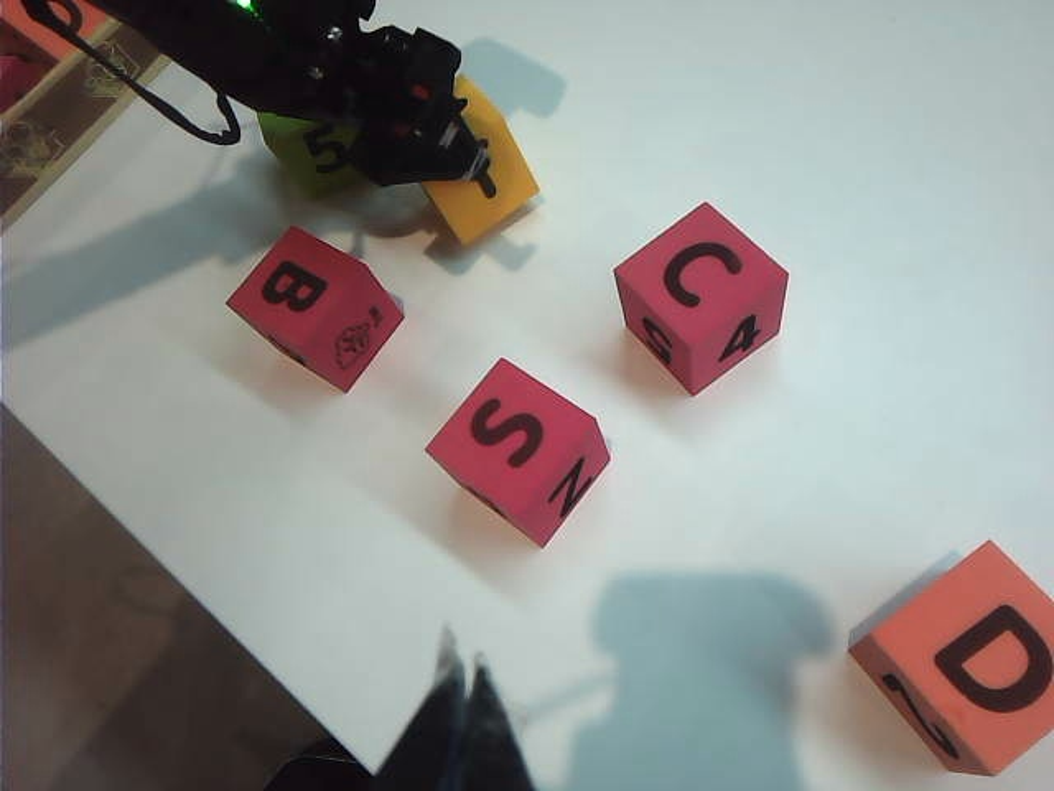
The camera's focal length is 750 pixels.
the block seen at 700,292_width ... 2.6 inches
